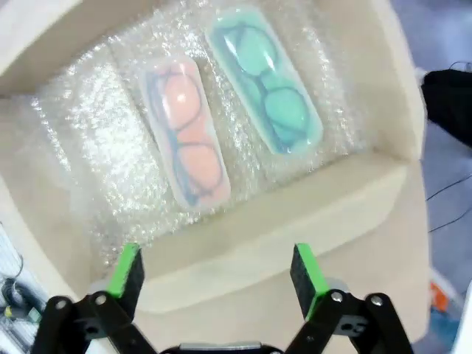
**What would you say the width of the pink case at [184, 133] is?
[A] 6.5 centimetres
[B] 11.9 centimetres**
A

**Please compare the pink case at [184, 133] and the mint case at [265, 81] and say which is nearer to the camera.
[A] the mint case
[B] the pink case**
A

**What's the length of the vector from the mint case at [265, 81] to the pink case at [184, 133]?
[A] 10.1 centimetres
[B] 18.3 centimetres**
A

